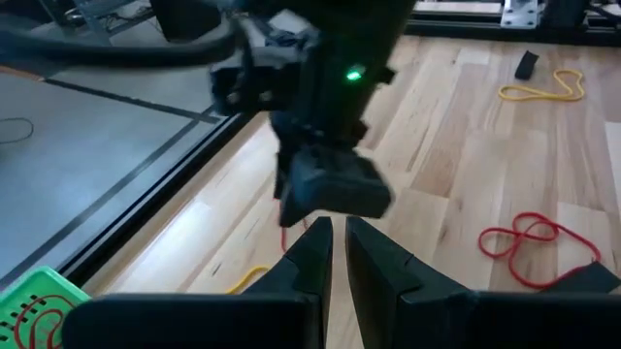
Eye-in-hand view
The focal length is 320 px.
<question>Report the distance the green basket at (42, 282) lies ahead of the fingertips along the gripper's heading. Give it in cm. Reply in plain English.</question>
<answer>About 9.1 cm.</answer>
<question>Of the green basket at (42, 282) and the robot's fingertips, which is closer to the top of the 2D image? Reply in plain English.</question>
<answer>The robot's fingertips are closer to the top edge than the green basket at (42, 282).</answer>
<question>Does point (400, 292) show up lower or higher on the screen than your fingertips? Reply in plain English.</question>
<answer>Point (400, 292) is lower in the picture.</answer>
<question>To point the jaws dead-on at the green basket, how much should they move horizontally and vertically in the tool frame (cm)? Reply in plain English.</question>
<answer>Move 20.9 cm to the left and 9.5 cm down.</answer>
